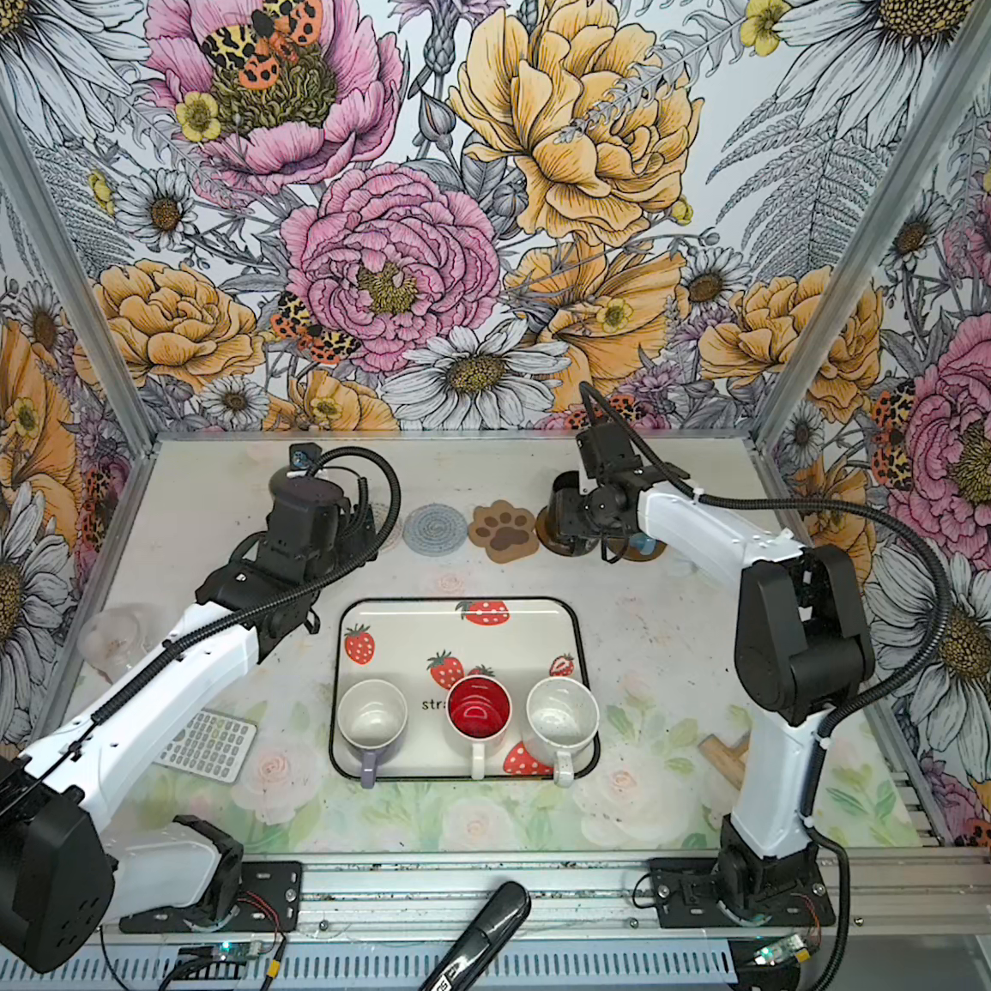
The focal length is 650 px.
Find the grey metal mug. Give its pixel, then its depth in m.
(284, 484), 1.028 m
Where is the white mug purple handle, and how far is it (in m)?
(373, 713), 0.879 m
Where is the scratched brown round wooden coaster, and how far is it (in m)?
(542, 528), 1.085 m
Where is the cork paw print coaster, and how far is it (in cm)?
(508, 533), 109.8 cm
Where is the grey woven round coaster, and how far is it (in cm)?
(435, 528), 110.2 cm
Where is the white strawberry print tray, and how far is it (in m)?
(424, 645), 0.957 m
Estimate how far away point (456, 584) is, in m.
1.036
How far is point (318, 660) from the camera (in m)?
0.943
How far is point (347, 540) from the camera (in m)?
0.735
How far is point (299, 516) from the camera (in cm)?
59.5
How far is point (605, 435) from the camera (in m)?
0.803
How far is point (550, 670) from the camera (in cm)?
93.6
